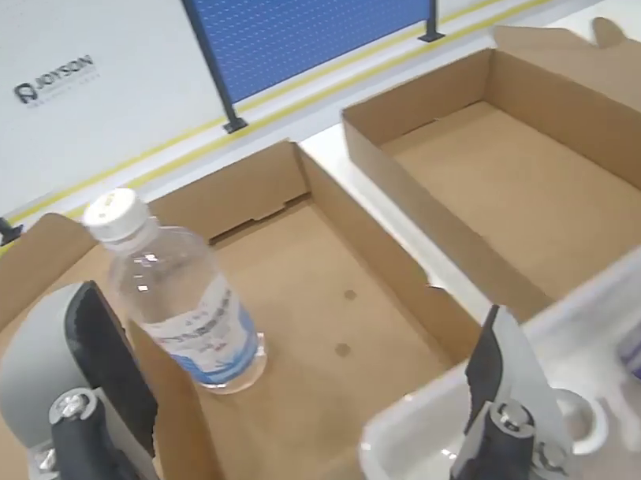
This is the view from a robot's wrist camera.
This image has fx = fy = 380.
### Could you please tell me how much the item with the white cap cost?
I'm afraid I can't tell its price from the photo.

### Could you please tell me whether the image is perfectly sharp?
No, the image looks somewhat soft and blurry.

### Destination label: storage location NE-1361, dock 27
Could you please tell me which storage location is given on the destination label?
The storage location given is NE-1361.

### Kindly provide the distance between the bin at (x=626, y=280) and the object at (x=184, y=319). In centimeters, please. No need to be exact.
I get 26 centimeters.

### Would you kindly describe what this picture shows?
A gripper's two fingers are in front of a clear plastic bottle with a white cap, open cardboard boxes and a white container, with a blue panel and a white wall in the background.

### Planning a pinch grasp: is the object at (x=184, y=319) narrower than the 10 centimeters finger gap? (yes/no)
yes

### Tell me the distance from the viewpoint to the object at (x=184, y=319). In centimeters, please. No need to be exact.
I'd say 23 centimeters.

